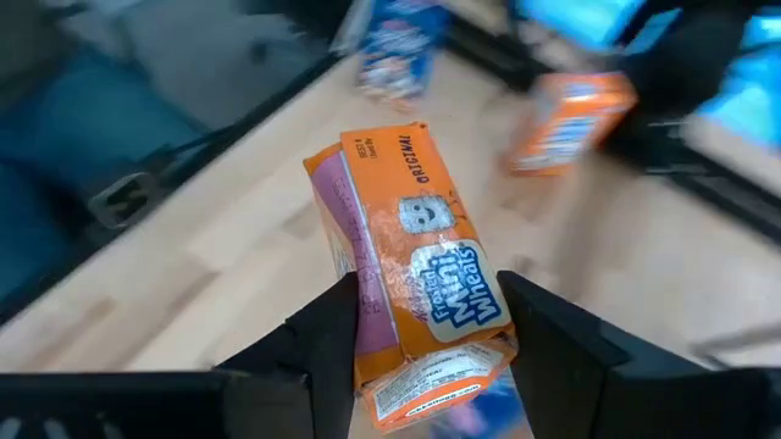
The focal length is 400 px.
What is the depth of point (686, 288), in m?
0.436
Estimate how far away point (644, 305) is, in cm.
41.7
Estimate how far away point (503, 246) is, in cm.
42.3
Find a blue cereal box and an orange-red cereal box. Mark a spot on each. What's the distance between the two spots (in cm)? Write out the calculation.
Blue cereal box: at (408, 24), depth ≈ 39.8 cm
Orange-red cereal box: at (583, 103), depth ≈ 37.5 cm
Gap across the image ≈ 18.8 cm
Depth gap = 39.8 - 37.5 = 2.3 cm
Total distance = √(gap across the image² + depth gap²) = √(18.8² + 2.3²) = 18.9 cm
